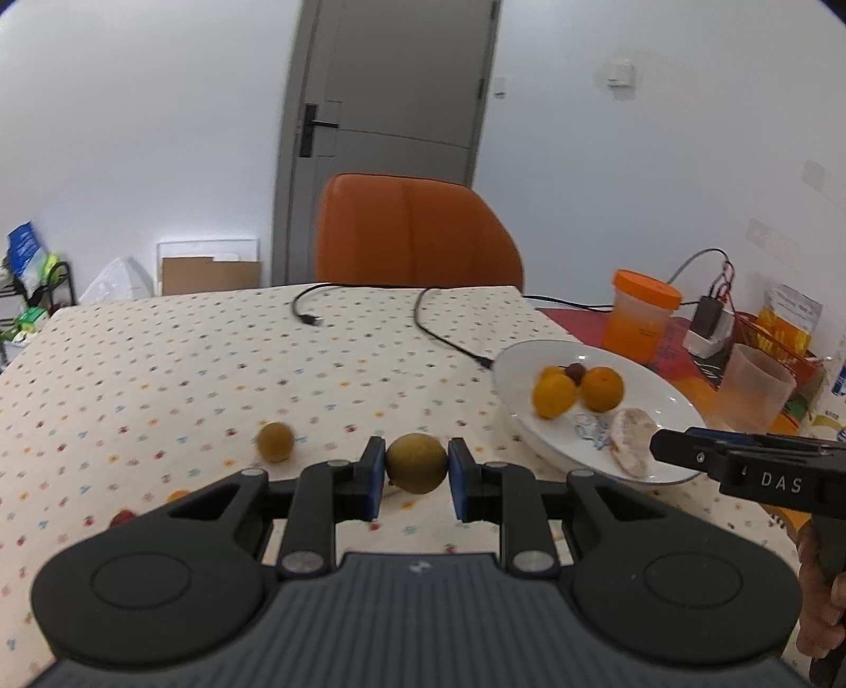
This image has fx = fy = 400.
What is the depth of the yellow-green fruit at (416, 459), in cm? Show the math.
Physical size ≈ 2.1 cm
Opposite edges: (416, 433), (416, 494)
Size in pixels = 494 − 433 = 61 px
Depth = focal length × physical size / size in pixels = 400 × 2.1 / 61 = 13.8 cm
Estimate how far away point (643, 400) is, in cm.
34.8
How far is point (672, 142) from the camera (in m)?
0.751
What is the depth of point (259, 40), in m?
1.118
